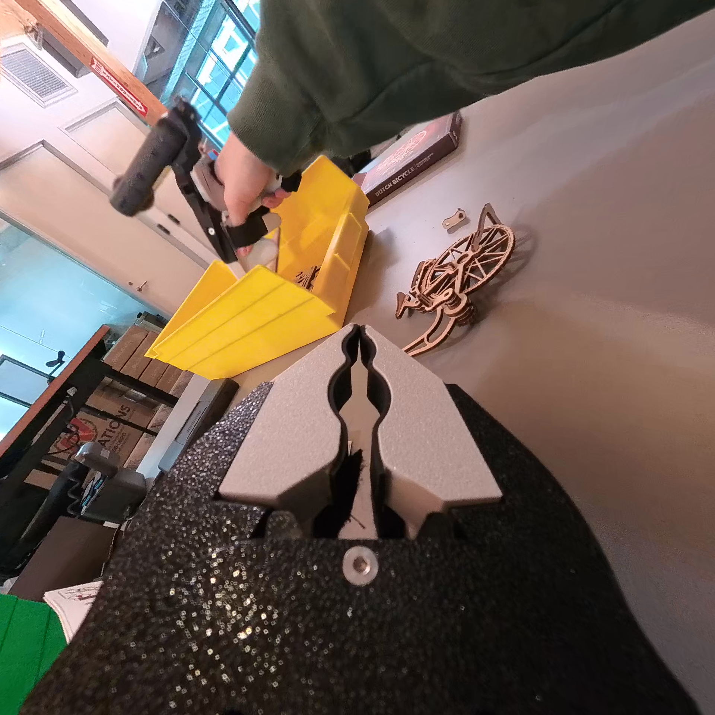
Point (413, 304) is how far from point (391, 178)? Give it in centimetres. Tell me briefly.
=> roughly 28 centimetres
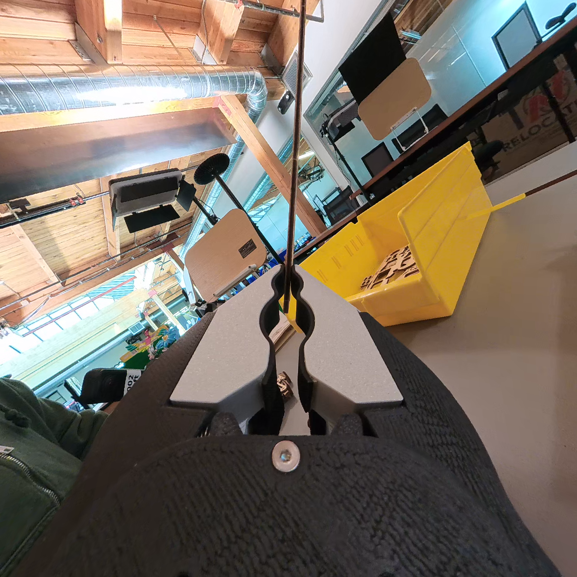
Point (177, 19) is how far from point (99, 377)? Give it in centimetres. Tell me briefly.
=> roughly 380 centimetres
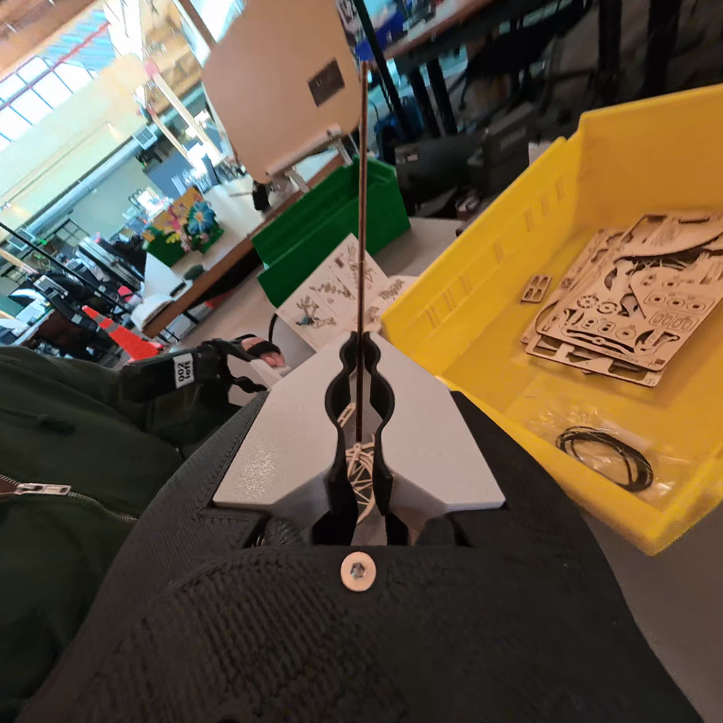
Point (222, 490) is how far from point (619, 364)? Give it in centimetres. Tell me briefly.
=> roughly 28 centimetres
